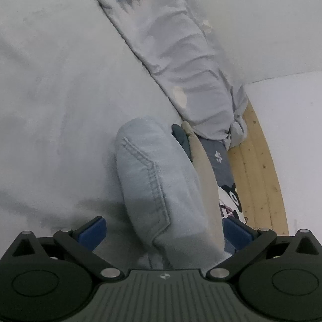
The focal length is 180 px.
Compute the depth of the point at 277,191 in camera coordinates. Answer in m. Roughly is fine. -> 0.90 metres.
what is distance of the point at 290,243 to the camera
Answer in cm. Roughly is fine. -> 7 centimetres.
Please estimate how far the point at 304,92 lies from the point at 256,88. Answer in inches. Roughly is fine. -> 17 inches.
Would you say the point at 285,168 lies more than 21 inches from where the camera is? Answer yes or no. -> Yes.
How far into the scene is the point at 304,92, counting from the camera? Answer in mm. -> 1057 millimetres.
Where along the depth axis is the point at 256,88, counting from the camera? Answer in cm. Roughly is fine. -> 128 centimetres.
